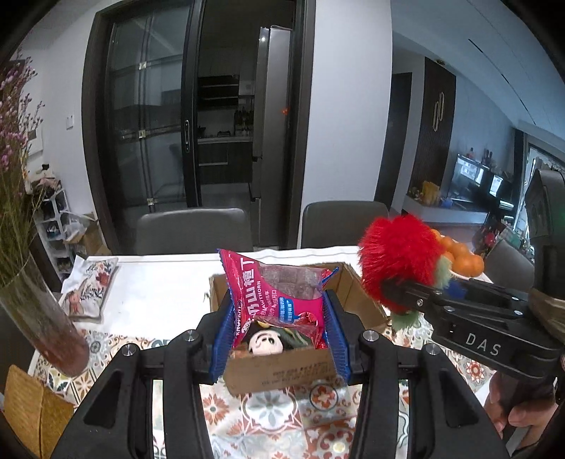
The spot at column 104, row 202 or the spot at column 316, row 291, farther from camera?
spot at column 104, row 202

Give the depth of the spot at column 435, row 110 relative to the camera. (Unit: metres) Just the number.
1.81

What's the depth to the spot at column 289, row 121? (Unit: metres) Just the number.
1.34

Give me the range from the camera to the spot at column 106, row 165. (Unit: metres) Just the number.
1.17

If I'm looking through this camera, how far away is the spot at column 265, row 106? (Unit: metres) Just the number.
1.32

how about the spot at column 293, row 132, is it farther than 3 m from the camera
no

